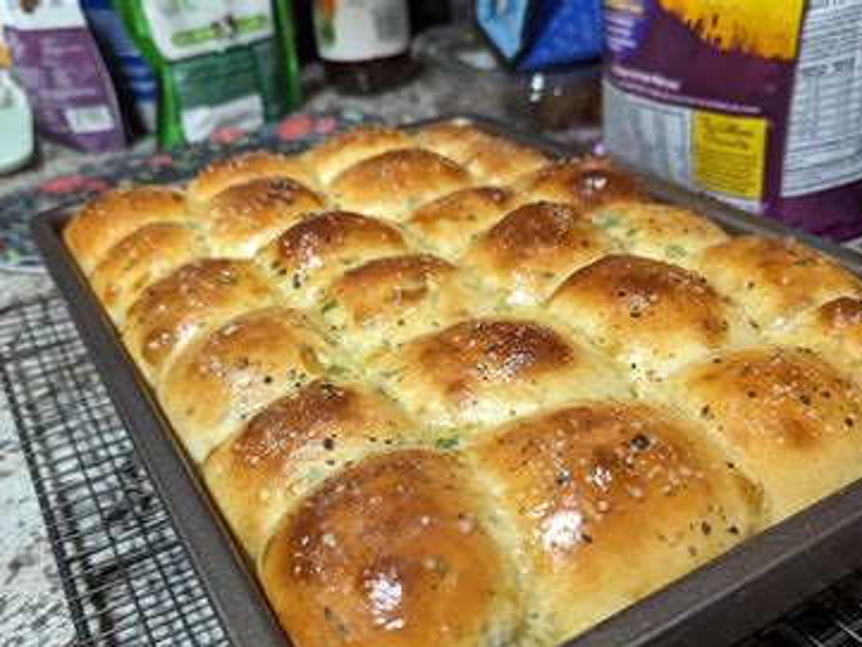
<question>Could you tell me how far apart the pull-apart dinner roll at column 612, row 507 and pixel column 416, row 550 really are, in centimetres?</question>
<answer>Around 4.9 centimetres, point to point.</answer>
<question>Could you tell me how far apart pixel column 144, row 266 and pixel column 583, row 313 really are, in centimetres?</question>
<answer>Around 15.9 centimetres, point to point.</answer>
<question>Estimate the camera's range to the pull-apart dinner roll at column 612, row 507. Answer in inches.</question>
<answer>I'd estimate 12.6 inches.</answer>
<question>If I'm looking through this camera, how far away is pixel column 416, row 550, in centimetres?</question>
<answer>Somewhere near 30.7 centimetres.</answer>
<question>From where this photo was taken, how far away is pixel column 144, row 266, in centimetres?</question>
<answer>It's about 46.3 centimetres away.</answer>
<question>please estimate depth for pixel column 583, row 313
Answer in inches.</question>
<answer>The depth is 15.6 inches.</answer>
